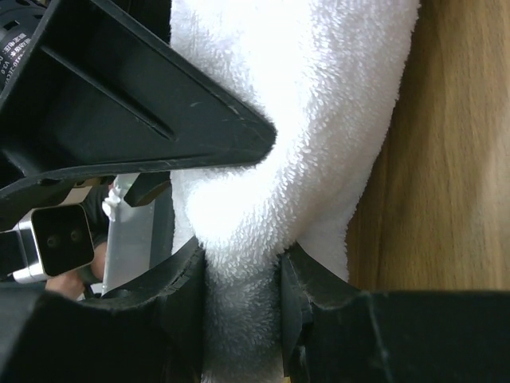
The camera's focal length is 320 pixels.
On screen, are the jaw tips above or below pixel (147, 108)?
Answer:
below
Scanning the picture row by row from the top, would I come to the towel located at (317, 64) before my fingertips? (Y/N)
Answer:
Y
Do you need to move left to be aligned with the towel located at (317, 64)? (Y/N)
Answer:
N
